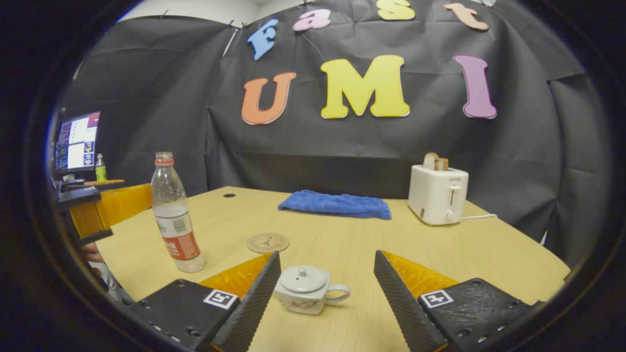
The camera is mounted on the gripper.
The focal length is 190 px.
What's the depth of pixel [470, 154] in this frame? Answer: 50.5 cm
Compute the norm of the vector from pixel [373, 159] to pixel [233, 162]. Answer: 72.3 cm
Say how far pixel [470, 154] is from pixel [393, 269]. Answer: 67.9 cm
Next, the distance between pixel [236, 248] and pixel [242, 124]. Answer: 76.3 cm
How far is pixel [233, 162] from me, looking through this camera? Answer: 96.8 cm
